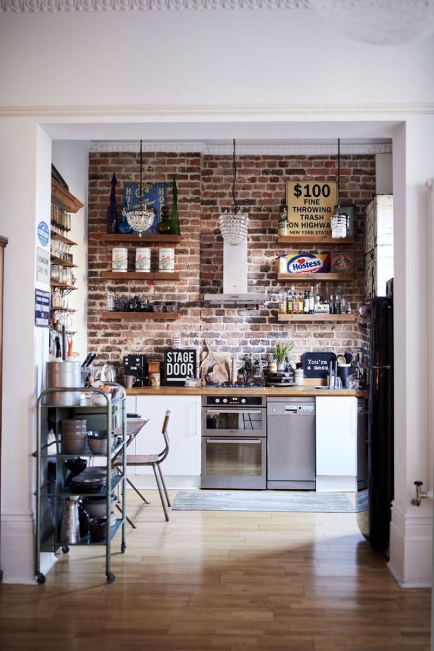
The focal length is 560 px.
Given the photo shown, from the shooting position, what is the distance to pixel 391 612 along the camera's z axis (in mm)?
2943

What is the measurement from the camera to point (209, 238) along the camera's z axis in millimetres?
6328

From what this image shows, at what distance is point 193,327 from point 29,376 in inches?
115

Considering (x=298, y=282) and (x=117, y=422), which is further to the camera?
(x=298, y=282)

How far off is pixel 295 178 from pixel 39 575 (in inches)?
184

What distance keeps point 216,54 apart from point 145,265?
9.53 ft

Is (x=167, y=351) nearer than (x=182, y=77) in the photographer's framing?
No

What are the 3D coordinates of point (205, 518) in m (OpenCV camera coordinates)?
(-0.09, 1.57, 4.58)

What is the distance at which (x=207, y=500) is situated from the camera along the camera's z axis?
16.7 feet

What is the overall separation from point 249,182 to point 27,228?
132 inches

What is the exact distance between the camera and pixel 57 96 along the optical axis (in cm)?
344

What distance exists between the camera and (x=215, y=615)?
2900mm

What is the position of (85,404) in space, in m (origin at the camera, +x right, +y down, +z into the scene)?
(-0.81, 0.49, 3.49)

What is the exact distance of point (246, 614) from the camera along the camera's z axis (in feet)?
9.57

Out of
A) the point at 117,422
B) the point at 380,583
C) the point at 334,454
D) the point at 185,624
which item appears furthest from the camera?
the point at 334,454

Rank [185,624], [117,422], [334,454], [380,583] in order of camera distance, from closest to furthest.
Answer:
[185,624] < [380,583] < [117,422] < [334,454]

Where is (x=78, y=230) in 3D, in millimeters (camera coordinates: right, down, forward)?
(-1428, -975, 5812)

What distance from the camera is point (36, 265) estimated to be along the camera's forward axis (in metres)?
3.47

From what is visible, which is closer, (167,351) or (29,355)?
(29,355)

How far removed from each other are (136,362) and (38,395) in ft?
8.54

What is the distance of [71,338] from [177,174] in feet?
7.03

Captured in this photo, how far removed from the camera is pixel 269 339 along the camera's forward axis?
20.6 ft

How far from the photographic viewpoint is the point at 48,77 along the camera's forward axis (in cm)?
344
